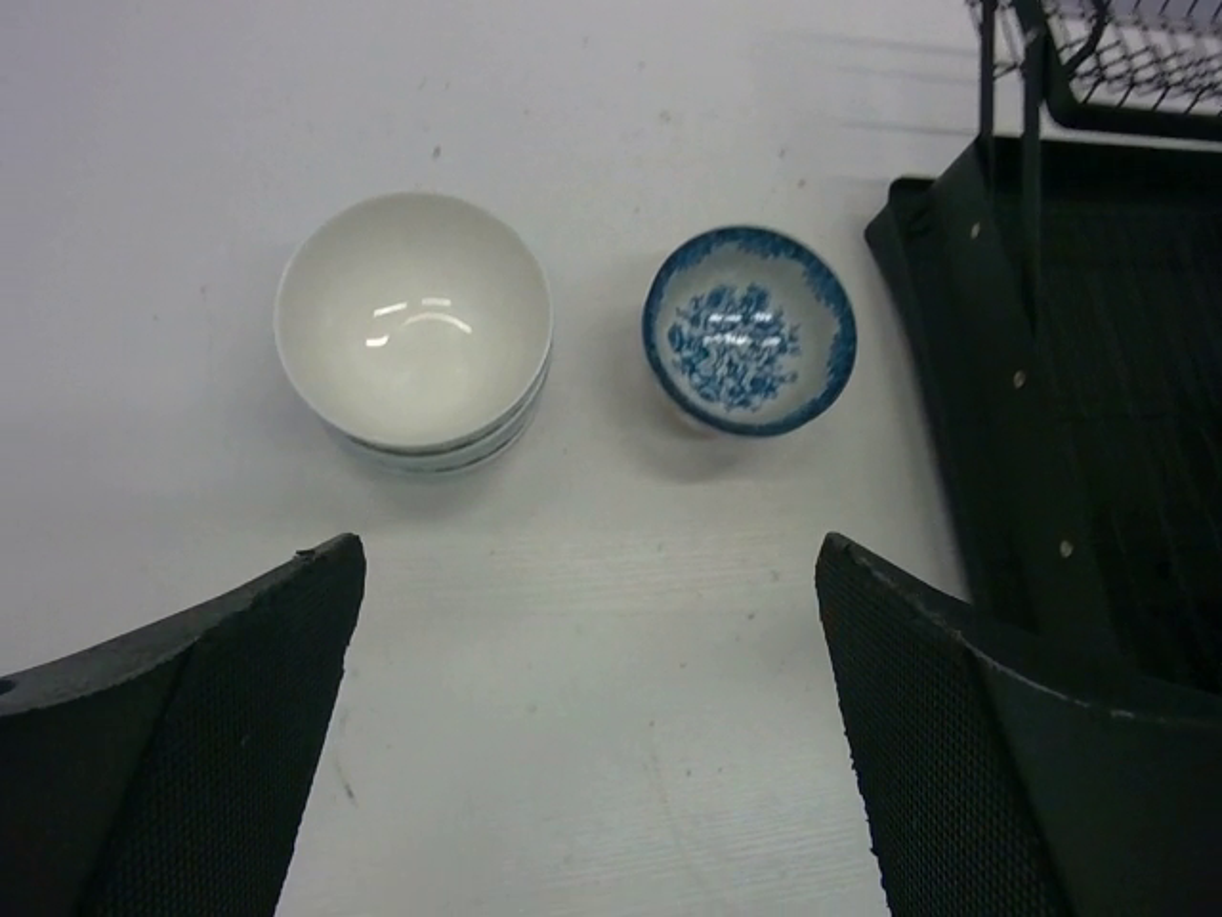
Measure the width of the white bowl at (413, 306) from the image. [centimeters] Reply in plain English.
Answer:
About 11.3 centimetres.
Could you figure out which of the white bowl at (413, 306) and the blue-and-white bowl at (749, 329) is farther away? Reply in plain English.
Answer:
I think the blue-and-white bowl.
